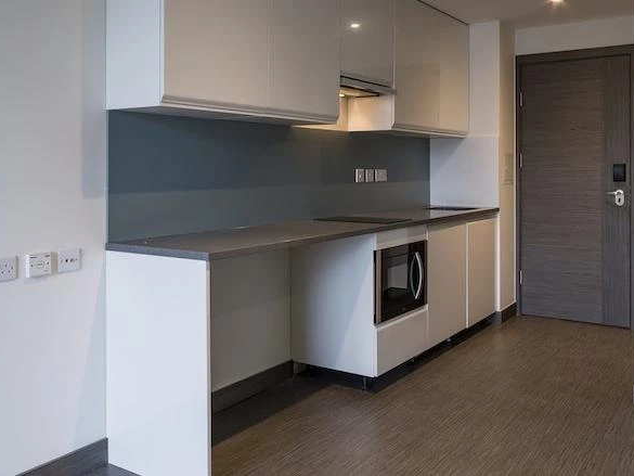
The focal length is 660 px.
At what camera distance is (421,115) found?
4.27m

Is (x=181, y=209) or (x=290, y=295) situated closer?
(x=181, y=209)

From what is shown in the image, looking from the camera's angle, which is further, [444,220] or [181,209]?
[444,220]

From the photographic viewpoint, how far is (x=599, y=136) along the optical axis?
15.8ft

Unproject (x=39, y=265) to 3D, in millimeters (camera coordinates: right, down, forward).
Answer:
(-981, 96, 2426)

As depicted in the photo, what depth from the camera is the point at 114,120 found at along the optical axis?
2681 mm

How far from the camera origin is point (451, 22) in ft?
15.2

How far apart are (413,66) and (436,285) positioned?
139 cm

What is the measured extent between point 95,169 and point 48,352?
2.32ft

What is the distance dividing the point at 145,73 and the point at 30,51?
0.38 m

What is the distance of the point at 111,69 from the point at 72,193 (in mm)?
504

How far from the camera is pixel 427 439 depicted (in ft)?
9.39

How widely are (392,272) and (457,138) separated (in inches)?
71.0

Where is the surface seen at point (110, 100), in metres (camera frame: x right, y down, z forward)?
(-0.80, -0.53, 2.64)

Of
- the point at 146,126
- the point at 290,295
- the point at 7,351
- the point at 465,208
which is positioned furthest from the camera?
the point at 465,208

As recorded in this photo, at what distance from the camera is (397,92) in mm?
3992

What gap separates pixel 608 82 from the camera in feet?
15.6

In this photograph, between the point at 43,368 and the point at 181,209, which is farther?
the point at 181,209

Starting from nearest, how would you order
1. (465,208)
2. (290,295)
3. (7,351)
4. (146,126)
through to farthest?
(7,351) < (146,126) < (290,295) < (465,208)

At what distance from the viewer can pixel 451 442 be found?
2818mm

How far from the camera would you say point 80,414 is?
261 cm

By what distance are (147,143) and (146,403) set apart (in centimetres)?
106

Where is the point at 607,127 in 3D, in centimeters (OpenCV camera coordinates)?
(215, -82, 478)
